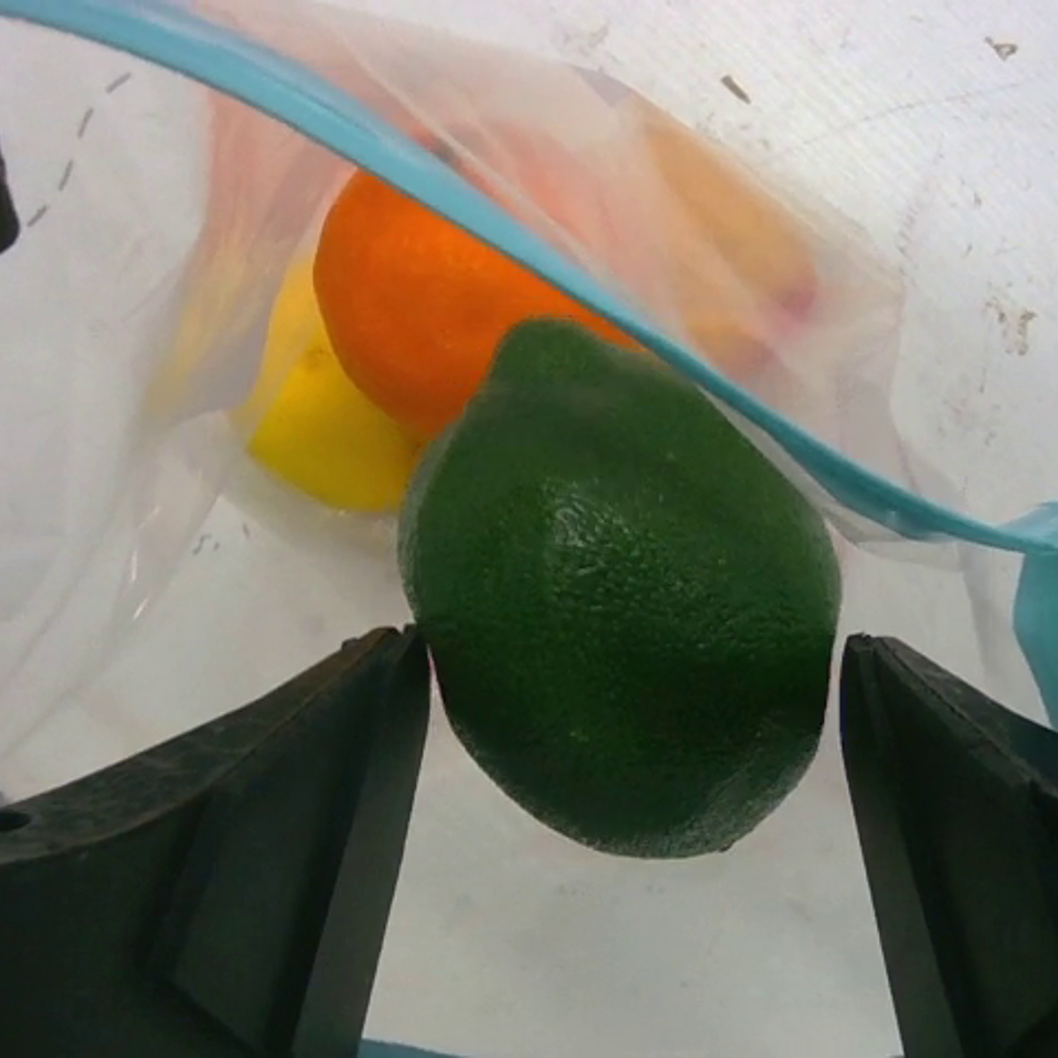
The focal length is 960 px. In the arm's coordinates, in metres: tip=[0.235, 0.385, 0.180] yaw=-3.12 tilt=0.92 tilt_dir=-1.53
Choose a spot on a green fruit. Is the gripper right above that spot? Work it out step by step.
Green fruit: pixel (613, 549)
Going straight down, the gripper lands at: (630, 644)
Gap right in the image ≈ -0.002 m
Gap up in the image ≈ 0.014 m
Image right, in the arm's axes = (cos(yaw), sin(yaw)) = (cos(-3.12), sin(-3.12)) = (-1.000, -0.022)
Image up, in the arm's axes = (-sin(yaw), cos(yaw)) = (0.022, -1.000)
Move = gap right · image right + gap up · image up = -0.002 · (-1.000, -0.022) + 0.014 · (0.022, -1.000) = (0.002, -0.014) m
New position = tip + move = (0.235, 0.385) + (0.002, -0.014) = (0.237, 0.371) m
Distance to move = √(0.002² + (-0.014)²) = 0.014 m
Lined up (within 0.02 m)? 0.014 < 0.02, so yes
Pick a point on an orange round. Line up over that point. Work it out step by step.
Orange round: pixel (426, 296)
Going straight down, the gripper lands at: (630, 644)
Gap right in the image ≈ -0.044 m
Gap up in the image ≈ 0.067 m
Image right, in the arm's axes = (cos(yaw), sin(yaw)) = (cos(-3.12), sin(-3.12)) = (-1.000, -0.022)
Image up, in the arm's axes = (-sin(yaw), cos(yaw)) = (0.022, -1.000)
Move = gap right · image right + gap up · image up = -0.044 · (-1.000, -0.022) + 0.067 · (0.022, -1.000) = (0.045, -0.066) m
New position = tip + move = (0.235, 0.385) + (0.045, -0.066) = (0.280, 0.319) m
Distance to move = √(0.045² + (-0.066)²) = 0.080 m
Lined up before the move (within 0.02 m)? 0.080 ≥ 0.02, so no
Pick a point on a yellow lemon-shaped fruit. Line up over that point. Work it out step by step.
Yellow lemon-shaped fruit: pixel (329, 446)
Going straight down, the gripper lands at: (630, 644)
Gap right in the image ≈ -0.088 m
Gap up in the image ≈ 0.046 m
Image right, in the arm's axes = (cos(yaw), sin(yaw)) = (cos(-3.12), sin(-3.12)) = (-1.000, -0.022)
Image up, in the arm's axes = (-sin(yaw), cos(yaw)) = (0.022, -1.000)
Move = gap right · image right + gap up · image up = -0.088 · (-1.000, -0.022) + 0.046 · (0.022, -1.000) = (0.089, -0.044) m
New position = tip + move = (0.235, 0.385) + (0.089, -0.044) = (0.324, 0.341) m
Distance to move = √(0.089² + (-0.044)²) = 0.099 m
Lined up before the move (within 0.02 m)? 0.099 ≥ 0.02, so no
